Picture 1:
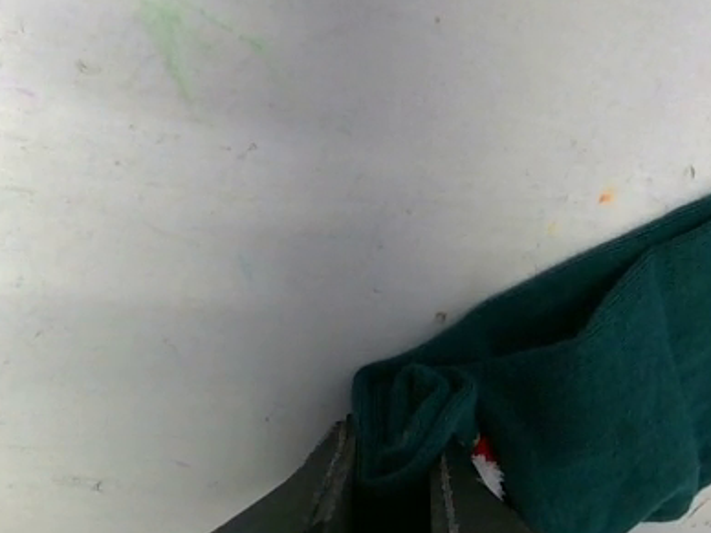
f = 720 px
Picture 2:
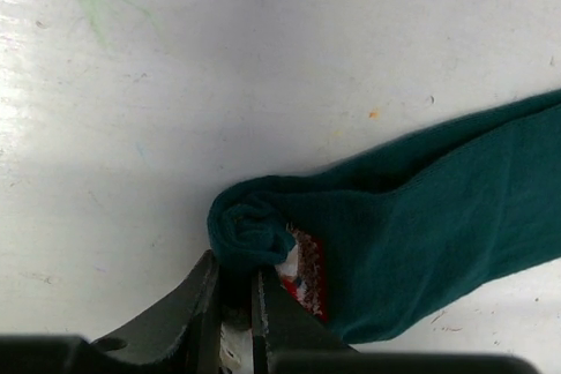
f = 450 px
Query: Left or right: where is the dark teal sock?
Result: right
